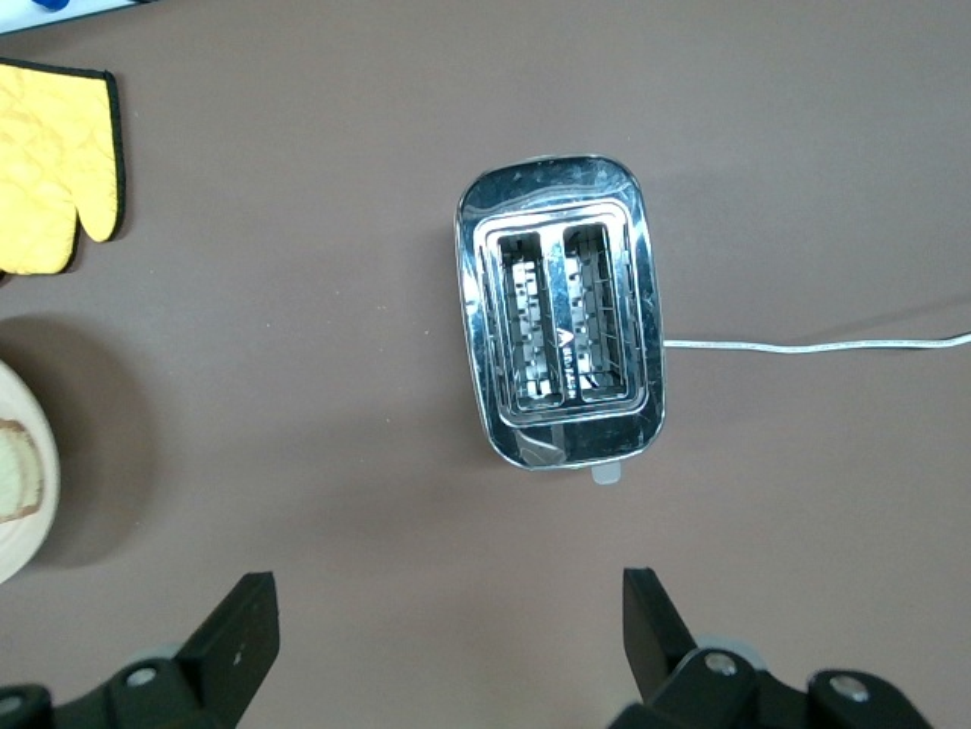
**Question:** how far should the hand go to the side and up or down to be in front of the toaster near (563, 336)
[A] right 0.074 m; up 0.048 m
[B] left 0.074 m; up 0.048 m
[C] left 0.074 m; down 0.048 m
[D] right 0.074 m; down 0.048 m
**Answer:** [A] right 0.074 m; up 0.048 m

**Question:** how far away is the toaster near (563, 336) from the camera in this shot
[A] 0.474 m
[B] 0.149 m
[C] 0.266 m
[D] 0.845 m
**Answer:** [A] 0.474 m

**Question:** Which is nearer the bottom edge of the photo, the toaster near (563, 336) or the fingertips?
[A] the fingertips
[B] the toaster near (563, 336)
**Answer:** [A] the fingertips

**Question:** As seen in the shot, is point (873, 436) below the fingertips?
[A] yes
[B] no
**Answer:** [B] no

